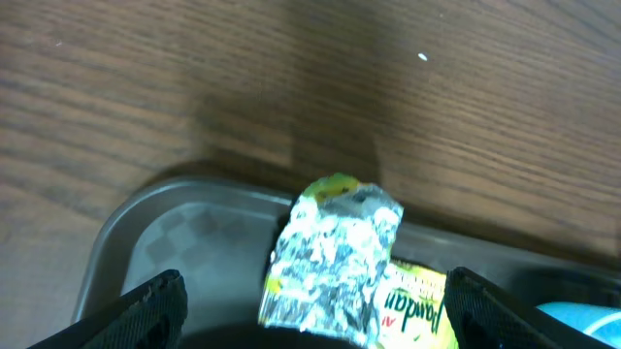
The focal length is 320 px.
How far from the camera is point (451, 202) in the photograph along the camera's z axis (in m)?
0.204

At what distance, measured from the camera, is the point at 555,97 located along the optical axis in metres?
0.225

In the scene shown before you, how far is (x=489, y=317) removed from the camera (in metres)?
0.072

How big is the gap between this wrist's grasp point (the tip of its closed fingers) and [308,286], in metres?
0.066

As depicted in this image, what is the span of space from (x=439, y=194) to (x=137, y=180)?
177mm

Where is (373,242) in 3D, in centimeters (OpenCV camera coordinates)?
(2.9, 3.3, 15.2)

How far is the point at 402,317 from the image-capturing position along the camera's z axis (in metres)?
0.178

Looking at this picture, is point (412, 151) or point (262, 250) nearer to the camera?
point (262, 250)

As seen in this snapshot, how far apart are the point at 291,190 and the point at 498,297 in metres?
0.125

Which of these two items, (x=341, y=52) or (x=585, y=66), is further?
(x=585, y=66)

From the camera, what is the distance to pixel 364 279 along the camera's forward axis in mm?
160

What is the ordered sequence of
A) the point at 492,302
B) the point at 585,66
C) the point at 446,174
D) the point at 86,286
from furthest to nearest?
the point at 585,66
the point at 446,174
the point at 86,286
the point at 492,302

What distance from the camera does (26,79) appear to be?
15.6 centimetres

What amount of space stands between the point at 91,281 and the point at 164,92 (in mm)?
100

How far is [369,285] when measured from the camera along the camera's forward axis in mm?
163

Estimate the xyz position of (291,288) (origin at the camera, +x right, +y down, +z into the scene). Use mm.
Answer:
(-11, 56, 157)

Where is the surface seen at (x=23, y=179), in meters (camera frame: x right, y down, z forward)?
(-0.143, 0.002, 0.154)

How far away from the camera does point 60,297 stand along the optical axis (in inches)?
6.12

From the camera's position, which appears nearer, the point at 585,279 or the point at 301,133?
the point at 301,133

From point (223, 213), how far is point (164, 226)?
0.030 meters

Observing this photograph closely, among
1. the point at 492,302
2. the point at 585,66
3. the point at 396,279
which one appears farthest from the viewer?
the point at 585,66

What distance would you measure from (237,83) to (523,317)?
164mm

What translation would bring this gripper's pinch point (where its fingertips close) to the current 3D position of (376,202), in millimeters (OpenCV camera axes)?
(31, -21, 51)

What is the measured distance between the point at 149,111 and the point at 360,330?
0.535 ft

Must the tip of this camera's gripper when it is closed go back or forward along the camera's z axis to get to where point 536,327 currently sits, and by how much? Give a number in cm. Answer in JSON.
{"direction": "back", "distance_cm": 3.6}

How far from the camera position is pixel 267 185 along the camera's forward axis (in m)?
0.179

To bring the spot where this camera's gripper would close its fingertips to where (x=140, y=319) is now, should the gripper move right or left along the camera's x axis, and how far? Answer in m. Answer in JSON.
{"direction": "left", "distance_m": 0.039}
